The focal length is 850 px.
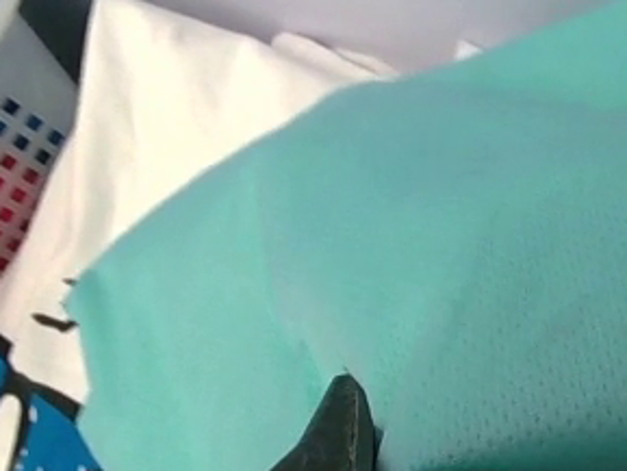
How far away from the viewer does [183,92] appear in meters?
0.34

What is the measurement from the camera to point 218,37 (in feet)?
1.14

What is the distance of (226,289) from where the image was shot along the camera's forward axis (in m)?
0.21

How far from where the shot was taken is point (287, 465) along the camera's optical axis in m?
0.10

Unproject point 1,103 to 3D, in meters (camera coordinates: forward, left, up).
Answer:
(0.371, 0.127, 0.054)

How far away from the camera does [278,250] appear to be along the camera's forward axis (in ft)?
0.62

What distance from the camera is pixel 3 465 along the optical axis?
322 millimetres

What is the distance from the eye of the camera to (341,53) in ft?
1.14

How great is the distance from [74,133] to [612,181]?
0.28m

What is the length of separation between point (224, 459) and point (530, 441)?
0.13 metres

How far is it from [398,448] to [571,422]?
2.1cm

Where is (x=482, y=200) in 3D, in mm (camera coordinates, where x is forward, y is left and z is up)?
(147, -30, 6)

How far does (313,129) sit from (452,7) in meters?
0.10

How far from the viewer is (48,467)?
0.31 meters

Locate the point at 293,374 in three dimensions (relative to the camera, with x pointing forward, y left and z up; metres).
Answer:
(0.196, 0.004, -0.032)

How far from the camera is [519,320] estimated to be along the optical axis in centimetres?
11.5

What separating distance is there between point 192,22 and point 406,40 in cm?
9.4
